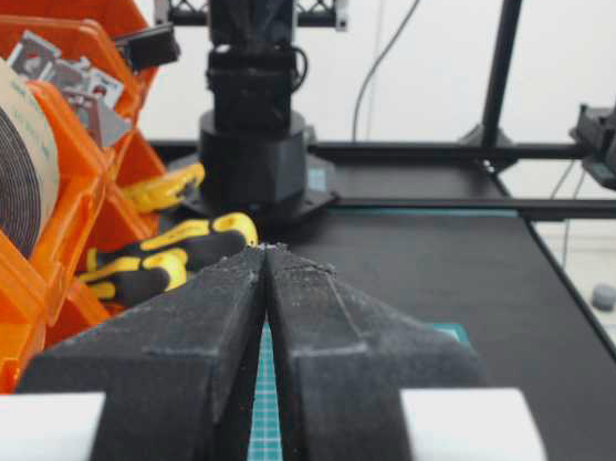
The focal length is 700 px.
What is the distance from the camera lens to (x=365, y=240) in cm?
80.9

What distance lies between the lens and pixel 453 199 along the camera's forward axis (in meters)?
0.905

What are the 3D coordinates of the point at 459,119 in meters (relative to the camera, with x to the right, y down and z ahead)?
(0.558, -0.408, 2.619)

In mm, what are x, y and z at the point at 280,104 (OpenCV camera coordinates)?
(-32, -146, 815)

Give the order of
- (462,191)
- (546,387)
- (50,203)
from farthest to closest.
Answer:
(462,191) > (546,387) > (50,203)

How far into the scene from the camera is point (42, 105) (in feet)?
0.925

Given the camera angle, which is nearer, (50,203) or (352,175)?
(50,203)

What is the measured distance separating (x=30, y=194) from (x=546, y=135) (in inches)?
103.98

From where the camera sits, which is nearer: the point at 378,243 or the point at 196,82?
the point at 378,243

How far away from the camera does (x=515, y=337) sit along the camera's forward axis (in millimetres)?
661

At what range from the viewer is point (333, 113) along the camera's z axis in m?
2.464

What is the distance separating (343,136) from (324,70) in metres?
0.257

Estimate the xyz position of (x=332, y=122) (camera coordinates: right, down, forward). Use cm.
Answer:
(8.5, -38.1, 248.0)

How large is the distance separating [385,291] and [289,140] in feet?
0.735

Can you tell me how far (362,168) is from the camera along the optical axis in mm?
1039

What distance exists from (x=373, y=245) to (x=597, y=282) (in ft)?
9.750

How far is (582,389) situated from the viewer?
0.601 metres

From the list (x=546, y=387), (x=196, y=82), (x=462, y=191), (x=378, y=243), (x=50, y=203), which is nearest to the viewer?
(x=50, y=203)

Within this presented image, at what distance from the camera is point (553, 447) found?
0.540m

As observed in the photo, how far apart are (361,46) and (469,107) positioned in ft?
1.656

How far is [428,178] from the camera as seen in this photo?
102.1 cm

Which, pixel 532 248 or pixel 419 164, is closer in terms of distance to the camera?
pixel 532 248

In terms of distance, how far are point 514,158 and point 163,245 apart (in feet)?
2.826
